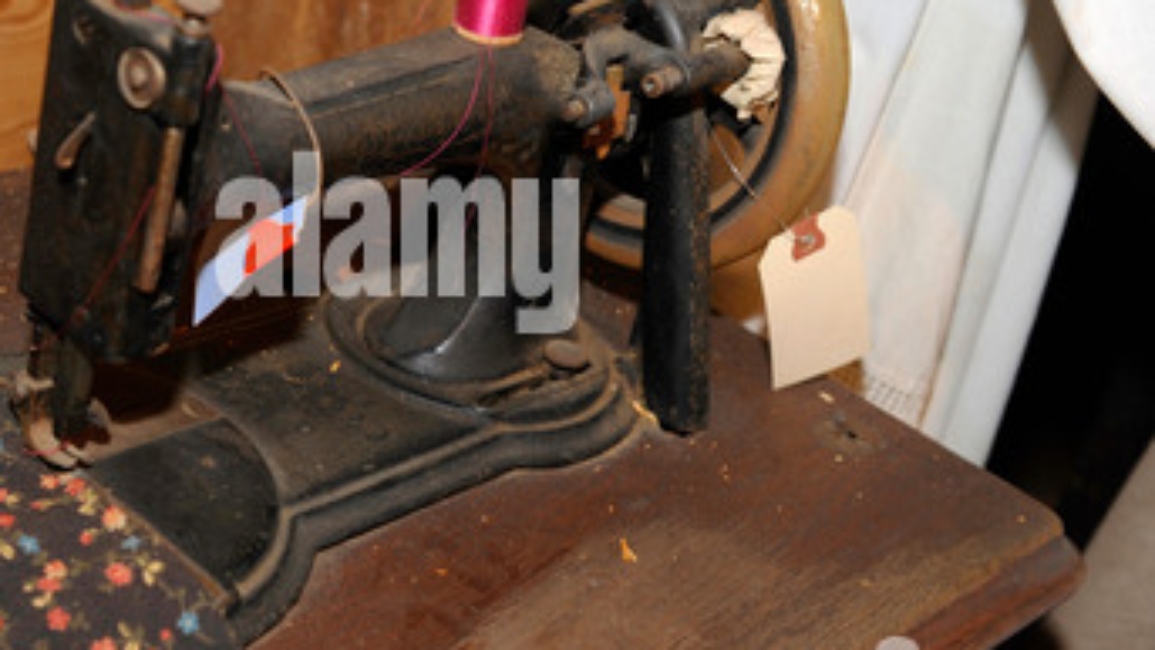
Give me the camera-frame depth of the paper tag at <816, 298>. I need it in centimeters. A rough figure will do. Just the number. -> 90
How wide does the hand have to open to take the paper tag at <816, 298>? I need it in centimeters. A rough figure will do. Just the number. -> 4
